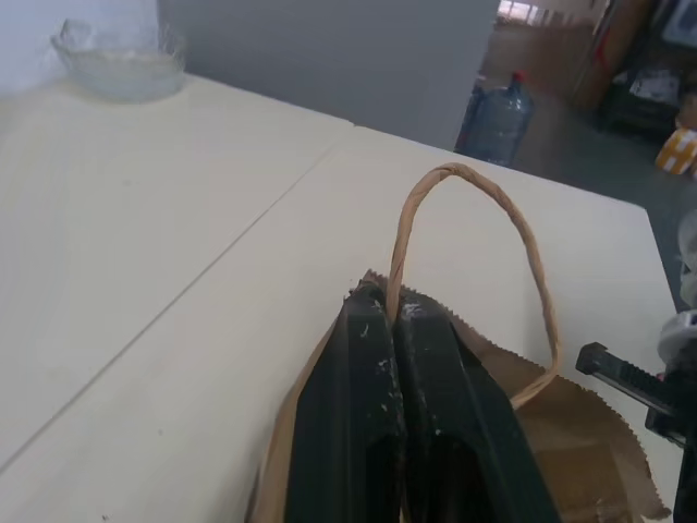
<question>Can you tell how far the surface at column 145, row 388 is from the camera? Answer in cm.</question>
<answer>27.6</answer>
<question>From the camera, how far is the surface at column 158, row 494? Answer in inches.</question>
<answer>9.1</answer>
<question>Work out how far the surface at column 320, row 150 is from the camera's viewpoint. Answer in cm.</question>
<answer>55.4</answer>
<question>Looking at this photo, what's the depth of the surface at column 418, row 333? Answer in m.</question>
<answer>0.071</answer>
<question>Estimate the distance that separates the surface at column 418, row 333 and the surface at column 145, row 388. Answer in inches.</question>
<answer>10.2</answer>
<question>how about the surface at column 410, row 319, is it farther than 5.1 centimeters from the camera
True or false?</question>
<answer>true</answer>
